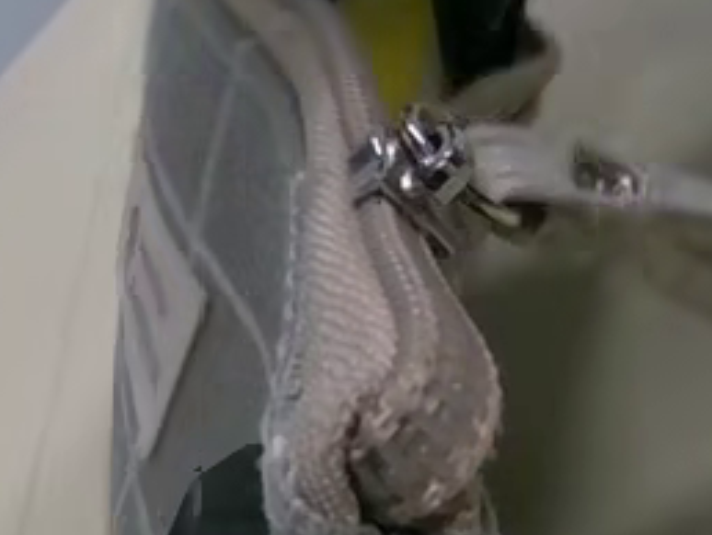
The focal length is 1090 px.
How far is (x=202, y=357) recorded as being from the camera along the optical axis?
150 mm

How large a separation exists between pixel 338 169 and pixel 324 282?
0.02 m

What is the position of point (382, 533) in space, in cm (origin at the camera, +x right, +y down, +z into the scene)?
(0.1, 1.5, 6.2)

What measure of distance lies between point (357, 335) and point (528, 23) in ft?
0.41

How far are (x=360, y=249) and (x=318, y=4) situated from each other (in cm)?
4.8

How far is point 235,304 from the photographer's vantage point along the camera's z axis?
136 mm

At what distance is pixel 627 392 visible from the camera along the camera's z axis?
167mm

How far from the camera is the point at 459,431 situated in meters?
0.06

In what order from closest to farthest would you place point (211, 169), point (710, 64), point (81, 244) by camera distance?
point (211, 169)
point (710, 64)
point (81, 244)

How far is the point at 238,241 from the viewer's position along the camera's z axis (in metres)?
0.13

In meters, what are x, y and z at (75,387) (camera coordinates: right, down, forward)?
(-0.091, 0.039, 0.349)

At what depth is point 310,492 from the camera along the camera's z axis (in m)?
0.06

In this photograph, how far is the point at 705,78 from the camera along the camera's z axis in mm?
202

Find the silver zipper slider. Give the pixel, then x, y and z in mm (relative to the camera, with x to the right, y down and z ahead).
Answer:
(420, 161), at (5, -8, 90)

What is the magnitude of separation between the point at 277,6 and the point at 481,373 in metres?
0.07

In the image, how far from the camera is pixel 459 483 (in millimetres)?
63

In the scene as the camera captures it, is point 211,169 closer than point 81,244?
Yes
